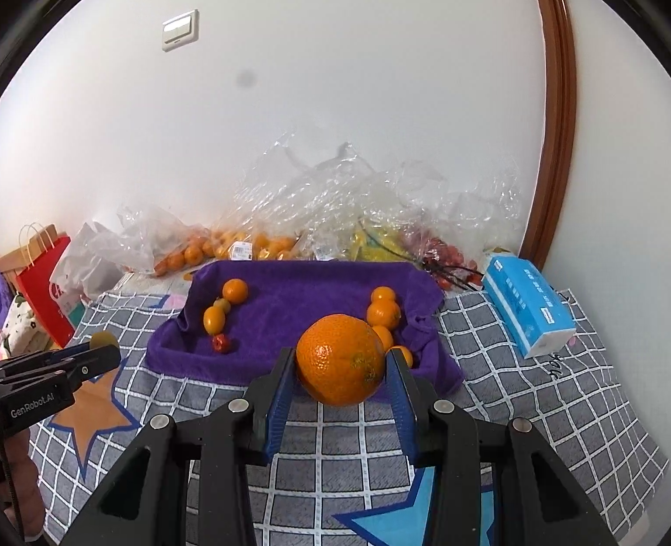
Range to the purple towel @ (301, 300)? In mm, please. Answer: 395 millimeters
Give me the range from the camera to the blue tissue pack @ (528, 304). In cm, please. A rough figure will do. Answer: 28 centimeters
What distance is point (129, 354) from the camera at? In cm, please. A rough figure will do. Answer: 30 centimeters
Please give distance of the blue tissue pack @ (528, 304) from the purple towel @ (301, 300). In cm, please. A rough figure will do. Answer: 32 centimeters
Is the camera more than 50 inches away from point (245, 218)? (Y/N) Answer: N
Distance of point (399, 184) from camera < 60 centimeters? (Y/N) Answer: Y
